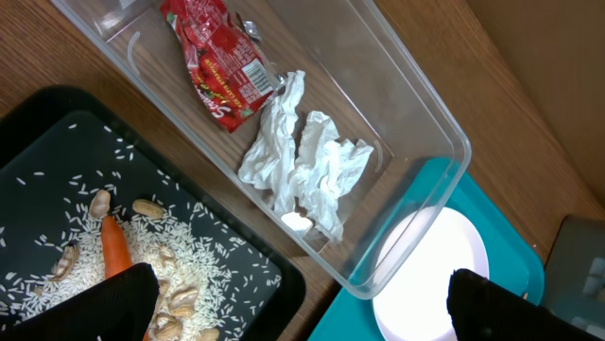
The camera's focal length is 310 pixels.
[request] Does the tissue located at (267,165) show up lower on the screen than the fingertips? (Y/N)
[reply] N.
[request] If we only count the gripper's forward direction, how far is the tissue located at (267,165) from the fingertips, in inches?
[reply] 7.8 in.
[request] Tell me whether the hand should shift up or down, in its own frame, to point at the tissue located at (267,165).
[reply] Down.
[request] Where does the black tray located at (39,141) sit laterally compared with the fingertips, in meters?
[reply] 0.212 m to the left.
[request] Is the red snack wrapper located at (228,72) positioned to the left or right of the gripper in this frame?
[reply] Left.
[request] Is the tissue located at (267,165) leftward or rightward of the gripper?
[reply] Left.
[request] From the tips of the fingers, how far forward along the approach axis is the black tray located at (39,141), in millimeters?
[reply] 158 mm.
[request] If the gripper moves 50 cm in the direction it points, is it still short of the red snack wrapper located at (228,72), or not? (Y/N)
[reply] N.
